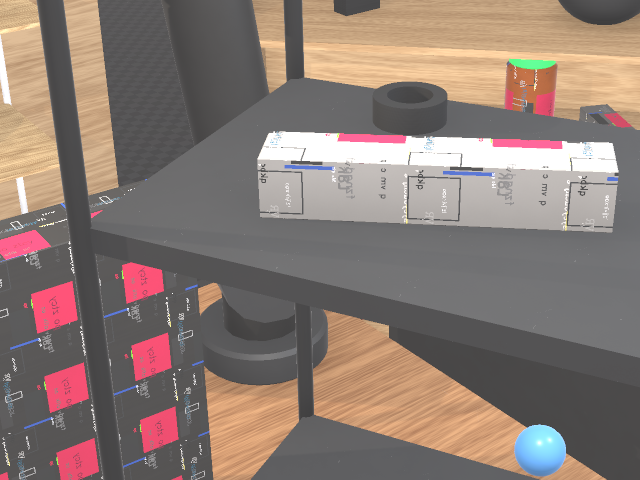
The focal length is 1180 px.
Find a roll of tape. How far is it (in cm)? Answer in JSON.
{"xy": [410, 108], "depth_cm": 78.4}
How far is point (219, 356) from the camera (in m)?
1.109
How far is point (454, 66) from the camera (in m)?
2.017
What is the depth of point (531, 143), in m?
0.680
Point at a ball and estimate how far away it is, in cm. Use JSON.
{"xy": [540, 450], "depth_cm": 96.6}
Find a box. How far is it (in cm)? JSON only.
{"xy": [439, 181], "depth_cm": 66.2}
